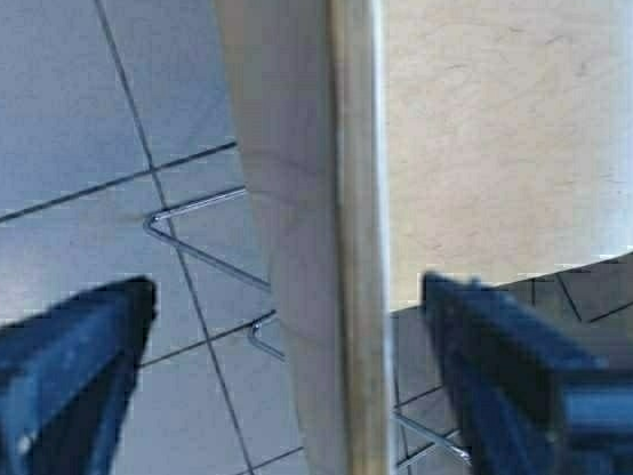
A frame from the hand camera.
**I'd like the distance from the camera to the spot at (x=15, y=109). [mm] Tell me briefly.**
From where the picture was taken, the spot at (x=15, y=109) is about 862mm away.

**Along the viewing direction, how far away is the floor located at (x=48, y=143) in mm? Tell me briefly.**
The floor located at (x=48, y=143) is at a depth of 891mm.

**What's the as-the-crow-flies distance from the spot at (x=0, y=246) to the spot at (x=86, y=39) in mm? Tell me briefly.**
The direct distance between the spot at (x=0, y=246) and the spot at (x=86, y=39) works out to 273mm.

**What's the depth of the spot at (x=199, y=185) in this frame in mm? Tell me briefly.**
Measured from the camera, the spot at (x=199, y=185) is 981mm away.

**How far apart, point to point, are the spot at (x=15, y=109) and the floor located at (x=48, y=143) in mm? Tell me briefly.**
Taking depth into account, the spot at (x=15, y=109) and the floor located at (x=48, y=143) are 53mm apart.

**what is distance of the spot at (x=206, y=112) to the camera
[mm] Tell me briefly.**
The camera sees the spot at (x=206, y=112) at a depth of 944mm.

